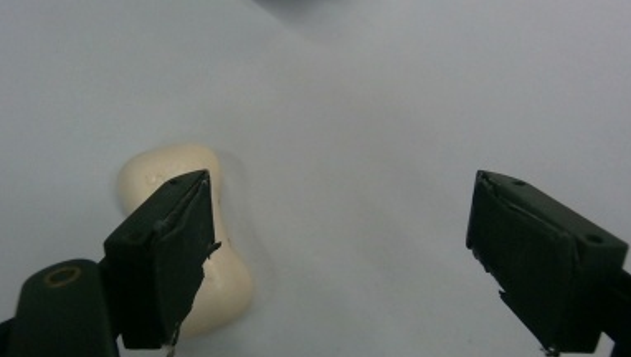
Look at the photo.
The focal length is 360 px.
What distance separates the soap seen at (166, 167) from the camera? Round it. About 17 cm
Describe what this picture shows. A smooth cream-coloured object with a narrowed middle, resembling a bar of soap, lies on a plain pale surface, partly hidden behind the left of two black gripper fingers.
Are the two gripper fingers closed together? No, they're apart.
